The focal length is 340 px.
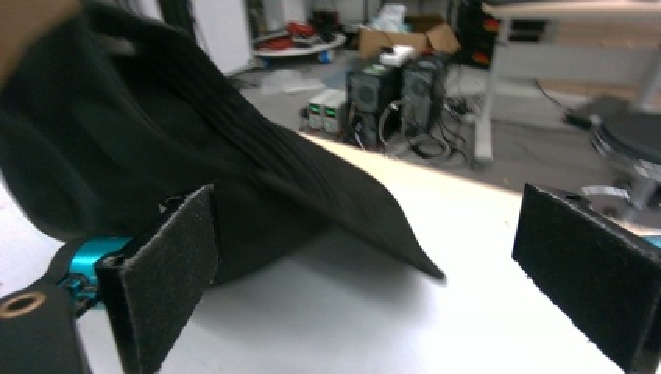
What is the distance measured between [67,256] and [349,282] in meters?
0.179

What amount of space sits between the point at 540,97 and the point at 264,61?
2050 millimetres

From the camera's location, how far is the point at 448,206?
28.9 centimetres

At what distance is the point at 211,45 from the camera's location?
2305 millimetres

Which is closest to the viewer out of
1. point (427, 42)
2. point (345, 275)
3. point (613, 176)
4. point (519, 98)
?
point (345, 275)

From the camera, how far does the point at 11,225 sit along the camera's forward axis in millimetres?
292

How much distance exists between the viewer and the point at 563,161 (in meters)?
1.527

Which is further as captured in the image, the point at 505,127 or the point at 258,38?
the point at 258,38

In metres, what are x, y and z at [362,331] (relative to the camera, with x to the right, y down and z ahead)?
(0.019, 0.086, 0.200)

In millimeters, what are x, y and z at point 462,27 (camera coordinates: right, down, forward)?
(958, -1159, 2457)

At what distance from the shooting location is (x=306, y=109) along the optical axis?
1.918 meters

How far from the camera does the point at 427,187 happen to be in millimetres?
319

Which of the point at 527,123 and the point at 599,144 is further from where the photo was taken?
the point at 527,123

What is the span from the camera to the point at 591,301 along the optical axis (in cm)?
7.4

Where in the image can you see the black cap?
[180, 147]

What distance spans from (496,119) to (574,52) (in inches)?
19.77

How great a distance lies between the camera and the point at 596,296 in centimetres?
7.2

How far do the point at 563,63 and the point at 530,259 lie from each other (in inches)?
70.77
